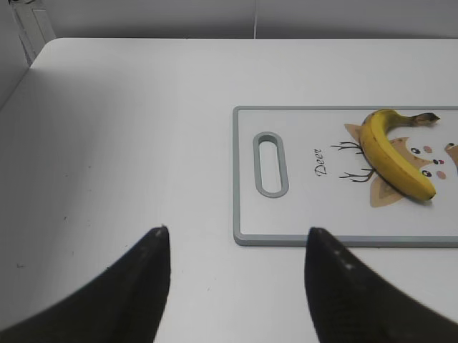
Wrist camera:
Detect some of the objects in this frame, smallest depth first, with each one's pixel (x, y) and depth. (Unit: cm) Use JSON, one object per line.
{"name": "white cutting board", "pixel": [332, 187], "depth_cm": 43.3}
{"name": "yellow banana", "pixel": [376, 148], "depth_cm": 43.9}

